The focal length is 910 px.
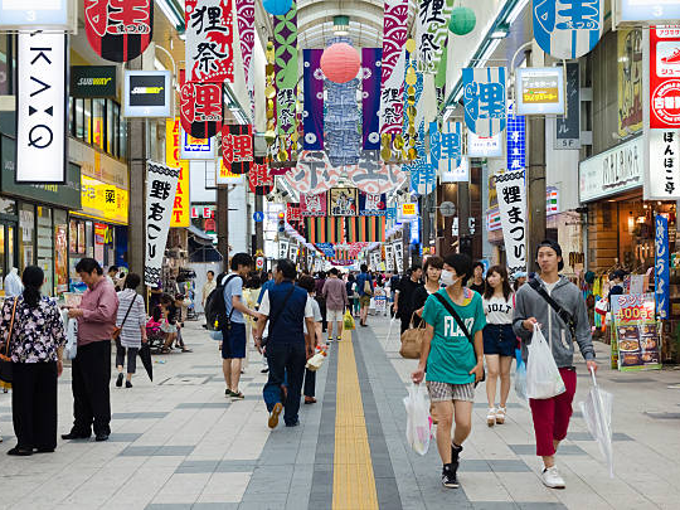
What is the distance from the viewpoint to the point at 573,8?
12.7m

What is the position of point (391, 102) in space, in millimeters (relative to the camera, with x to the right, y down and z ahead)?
(1343, -4012, 23863)

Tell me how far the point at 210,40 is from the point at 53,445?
37.0 ft

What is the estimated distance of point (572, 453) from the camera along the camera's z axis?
711 cm

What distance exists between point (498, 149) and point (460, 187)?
10731mm

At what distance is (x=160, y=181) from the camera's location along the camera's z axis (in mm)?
15843

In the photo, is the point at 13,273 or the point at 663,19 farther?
the point at 13,273

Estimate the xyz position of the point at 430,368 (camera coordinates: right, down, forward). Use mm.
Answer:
(602, 757, 6056)

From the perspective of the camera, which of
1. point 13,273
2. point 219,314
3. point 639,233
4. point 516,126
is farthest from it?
point 516,126

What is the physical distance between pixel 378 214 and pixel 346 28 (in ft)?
61.2

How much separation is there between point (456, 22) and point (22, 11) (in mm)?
9999

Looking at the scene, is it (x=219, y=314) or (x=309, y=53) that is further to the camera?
(x=309, y=53)

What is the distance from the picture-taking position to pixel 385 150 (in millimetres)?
24363

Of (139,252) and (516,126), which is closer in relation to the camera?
(139,252)

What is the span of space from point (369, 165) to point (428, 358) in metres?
36.1

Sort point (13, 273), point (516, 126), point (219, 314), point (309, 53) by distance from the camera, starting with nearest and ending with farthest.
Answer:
point (219, 314) → point (13, 273) → point (516, 126) → point (309, 53)

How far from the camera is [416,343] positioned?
675 centimetres

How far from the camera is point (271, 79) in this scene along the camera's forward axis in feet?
71.3

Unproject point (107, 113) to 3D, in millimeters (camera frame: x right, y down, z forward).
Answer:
(-6494, -3942, 25310)

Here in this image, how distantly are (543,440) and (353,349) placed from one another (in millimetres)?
12144

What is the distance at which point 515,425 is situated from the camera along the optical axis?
8.68 m

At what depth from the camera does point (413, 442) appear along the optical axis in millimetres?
5943

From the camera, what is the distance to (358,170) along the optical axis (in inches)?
1646
